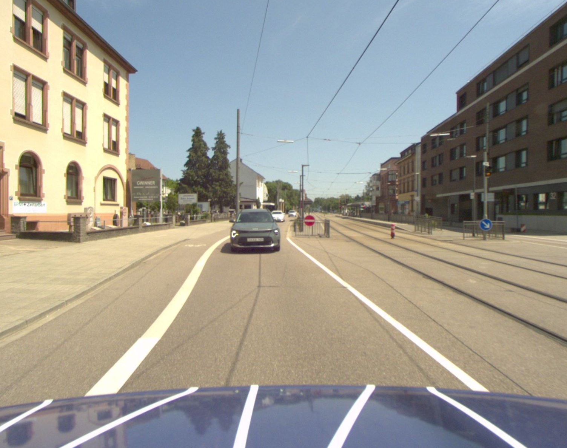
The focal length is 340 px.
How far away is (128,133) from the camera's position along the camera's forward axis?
2310 centimetres

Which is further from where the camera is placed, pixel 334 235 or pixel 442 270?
pixel 334 235

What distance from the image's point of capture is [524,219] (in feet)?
103

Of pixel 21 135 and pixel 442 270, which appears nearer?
pixel 442 270

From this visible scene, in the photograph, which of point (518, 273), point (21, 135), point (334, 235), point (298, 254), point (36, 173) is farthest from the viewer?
point (334, 235)

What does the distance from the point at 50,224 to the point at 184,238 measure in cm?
648

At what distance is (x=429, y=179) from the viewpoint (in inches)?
2312

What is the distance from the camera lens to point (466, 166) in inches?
1830

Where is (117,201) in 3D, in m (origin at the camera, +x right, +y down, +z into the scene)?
(-11.17, -1.49, 21.95)

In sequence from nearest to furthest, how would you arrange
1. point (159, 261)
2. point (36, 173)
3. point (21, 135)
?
point (159, 261) → point (21, 135) → point (36, 173)

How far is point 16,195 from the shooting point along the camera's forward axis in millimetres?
13287

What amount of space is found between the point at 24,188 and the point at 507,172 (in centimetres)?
3997

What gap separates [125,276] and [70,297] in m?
2.43

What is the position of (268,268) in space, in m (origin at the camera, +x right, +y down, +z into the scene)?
(-0.50, 1.24, 9.73)

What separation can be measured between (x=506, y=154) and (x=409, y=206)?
113 feet

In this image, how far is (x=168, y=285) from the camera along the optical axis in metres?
7.52

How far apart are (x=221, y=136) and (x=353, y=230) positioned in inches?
1641

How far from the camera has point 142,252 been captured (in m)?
12.4

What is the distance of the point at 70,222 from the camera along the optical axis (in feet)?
45.3

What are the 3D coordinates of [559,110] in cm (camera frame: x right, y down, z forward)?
(2154, -901, 2890)

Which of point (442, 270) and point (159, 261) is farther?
point (159, 261)

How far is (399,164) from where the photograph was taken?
78.8 metres

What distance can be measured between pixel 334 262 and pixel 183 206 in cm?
2716
